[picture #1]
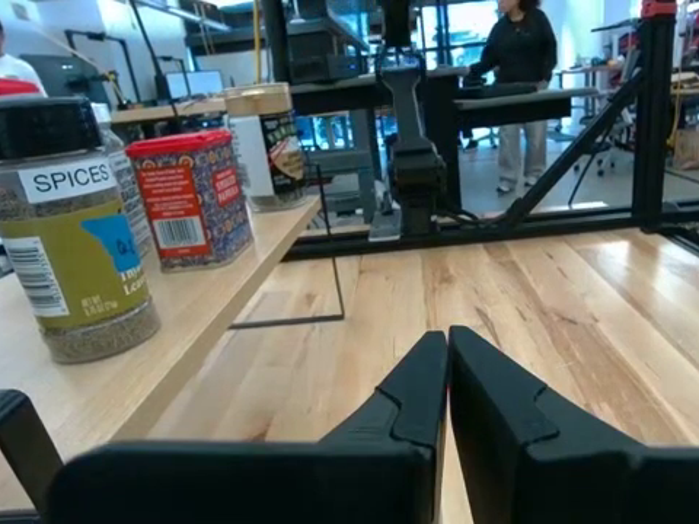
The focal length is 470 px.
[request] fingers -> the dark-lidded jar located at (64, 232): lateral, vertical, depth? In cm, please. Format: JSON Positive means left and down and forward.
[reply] {"left_cm": 15.1, "down_cm": -0.3, "forward_cm": 8.8}
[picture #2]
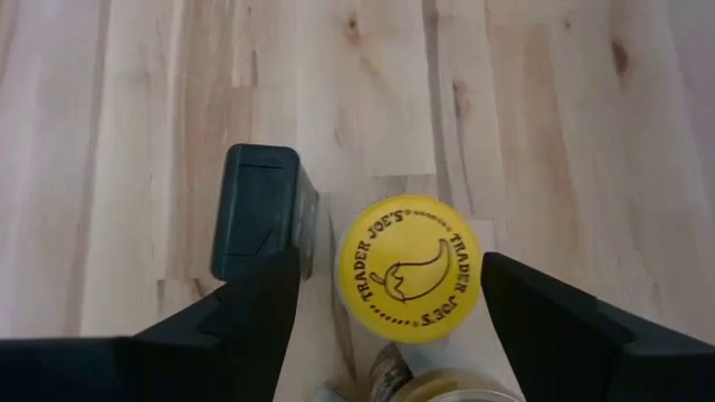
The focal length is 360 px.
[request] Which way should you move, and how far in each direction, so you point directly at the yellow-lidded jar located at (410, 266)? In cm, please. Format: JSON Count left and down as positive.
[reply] {"left_cm": -0.6, "down_cm": 0.4}
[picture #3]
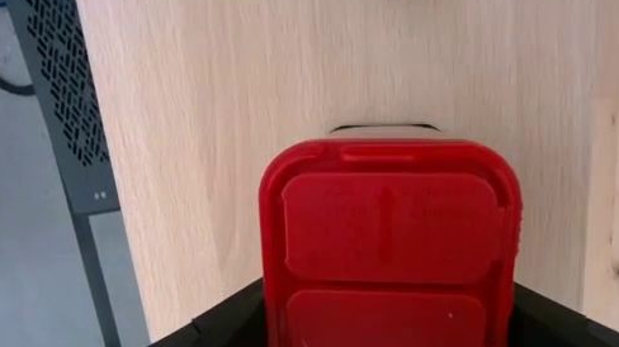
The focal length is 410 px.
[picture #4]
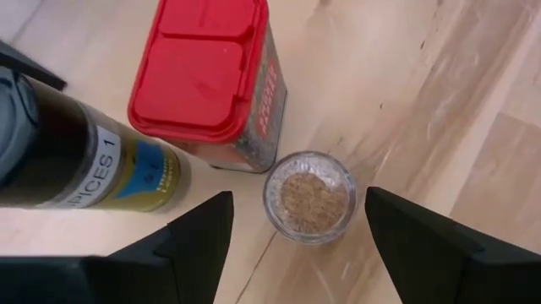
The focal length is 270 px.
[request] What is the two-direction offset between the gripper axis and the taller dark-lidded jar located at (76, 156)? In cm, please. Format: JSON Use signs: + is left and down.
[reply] {"left_cm": 7.8, "down_cm": -2.3}
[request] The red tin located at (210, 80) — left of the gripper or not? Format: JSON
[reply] {"result": true}
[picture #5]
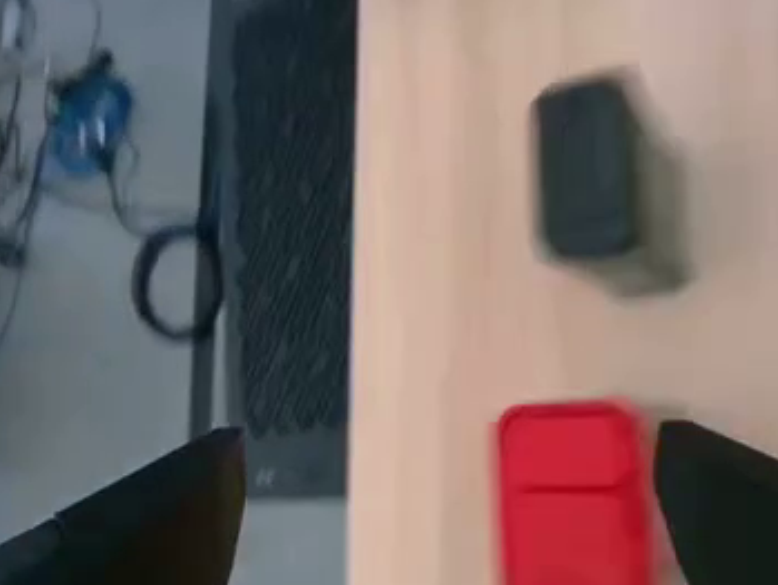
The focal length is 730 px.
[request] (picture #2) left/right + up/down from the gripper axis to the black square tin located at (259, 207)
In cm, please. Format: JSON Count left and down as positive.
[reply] {"left_cm": 5.1, "down_cm": -0.2}
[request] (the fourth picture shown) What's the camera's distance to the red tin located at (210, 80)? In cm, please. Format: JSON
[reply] {"result_cm": 9.8}
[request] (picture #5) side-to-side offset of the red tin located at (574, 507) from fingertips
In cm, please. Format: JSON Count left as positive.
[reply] {"left_cm": -4.2}
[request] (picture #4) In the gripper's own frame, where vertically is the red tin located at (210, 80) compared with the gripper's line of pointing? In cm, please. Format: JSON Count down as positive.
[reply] {"down_cm": -4.7}
